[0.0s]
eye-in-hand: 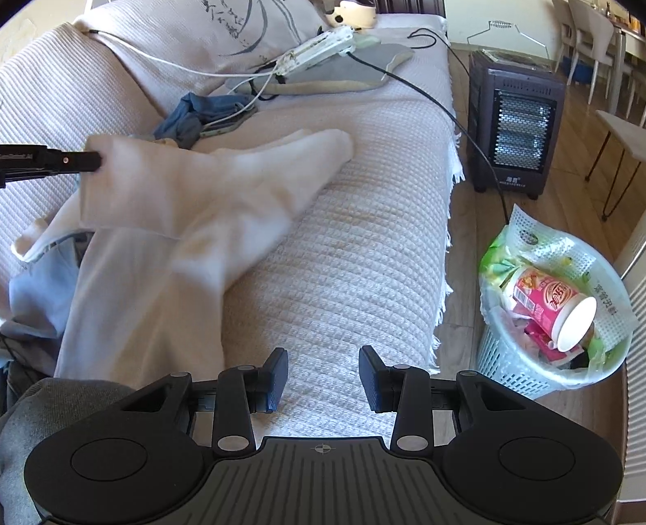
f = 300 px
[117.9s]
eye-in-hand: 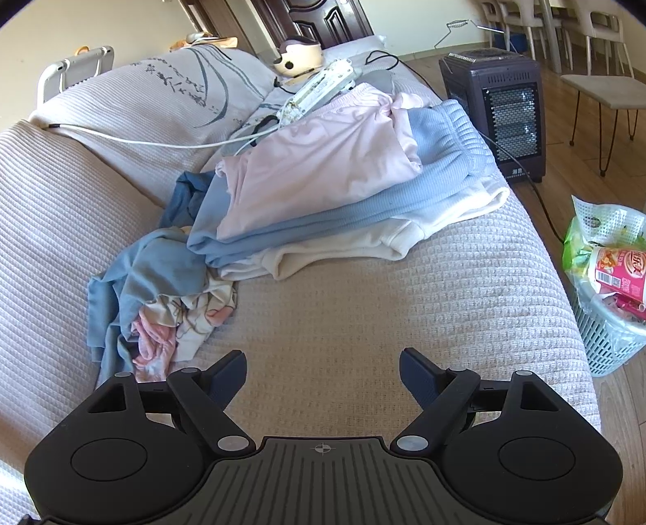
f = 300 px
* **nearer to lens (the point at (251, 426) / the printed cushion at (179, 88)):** point at (251, 426)
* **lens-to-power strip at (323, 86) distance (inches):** 19.9
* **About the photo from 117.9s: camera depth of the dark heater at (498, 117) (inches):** 26.5
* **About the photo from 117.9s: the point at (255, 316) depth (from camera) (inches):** 12.7
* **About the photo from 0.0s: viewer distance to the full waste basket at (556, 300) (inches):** 11.5
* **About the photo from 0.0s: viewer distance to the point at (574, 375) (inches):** 10.2
